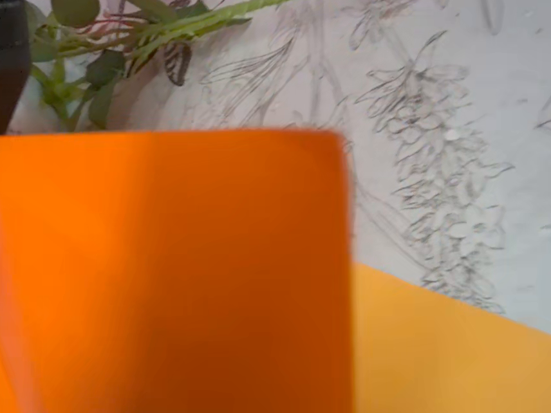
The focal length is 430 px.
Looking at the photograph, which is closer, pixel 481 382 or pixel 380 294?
pixel 481 382

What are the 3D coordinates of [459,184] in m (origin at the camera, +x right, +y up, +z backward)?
(0.075, 0.008, -0.208)

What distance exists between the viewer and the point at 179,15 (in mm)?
308

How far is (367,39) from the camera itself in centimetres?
25.5

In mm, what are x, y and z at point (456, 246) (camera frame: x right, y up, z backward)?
(71, -16, -199)

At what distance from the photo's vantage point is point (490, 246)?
0.640 feet

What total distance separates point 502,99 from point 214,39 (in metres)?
0.18

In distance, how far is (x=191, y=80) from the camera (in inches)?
11.68

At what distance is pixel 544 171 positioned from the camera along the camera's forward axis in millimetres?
199

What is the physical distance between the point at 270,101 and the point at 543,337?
0.17 m

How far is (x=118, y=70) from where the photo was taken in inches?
11.59

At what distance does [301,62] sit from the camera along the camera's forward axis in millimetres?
267

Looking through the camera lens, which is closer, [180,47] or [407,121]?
[407,121]

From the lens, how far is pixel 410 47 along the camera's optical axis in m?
0.24

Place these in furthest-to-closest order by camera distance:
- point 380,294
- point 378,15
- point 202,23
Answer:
point 202,23 → point 378,15 → point 380,294

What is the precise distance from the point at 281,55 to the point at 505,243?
155 millimetres

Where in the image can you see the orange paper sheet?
(159,296)

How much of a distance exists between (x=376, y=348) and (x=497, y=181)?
3.20 inches
